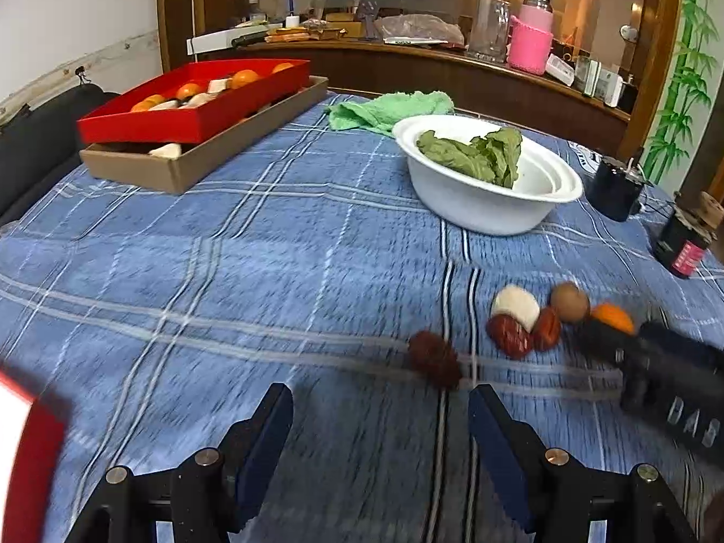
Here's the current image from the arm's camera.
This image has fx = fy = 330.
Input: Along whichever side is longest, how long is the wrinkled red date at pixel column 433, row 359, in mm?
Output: Roughly 31 mm
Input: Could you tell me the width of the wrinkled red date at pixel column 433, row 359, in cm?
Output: Roughly 2.1 cm
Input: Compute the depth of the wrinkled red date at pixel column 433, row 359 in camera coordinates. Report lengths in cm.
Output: Roughly 14.5 cm
